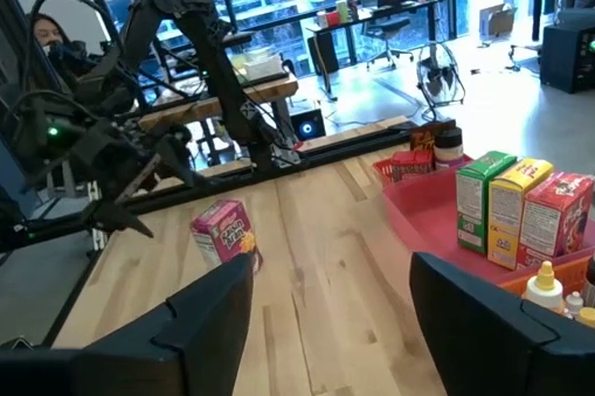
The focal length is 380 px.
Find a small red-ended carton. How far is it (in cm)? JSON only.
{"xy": [559, 200], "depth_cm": 39.0}
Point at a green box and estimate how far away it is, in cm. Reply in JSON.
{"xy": [476, 174], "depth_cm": 47.0}
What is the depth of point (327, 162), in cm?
89.7
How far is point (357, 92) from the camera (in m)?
4.06
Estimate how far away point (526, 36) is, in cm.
442.7
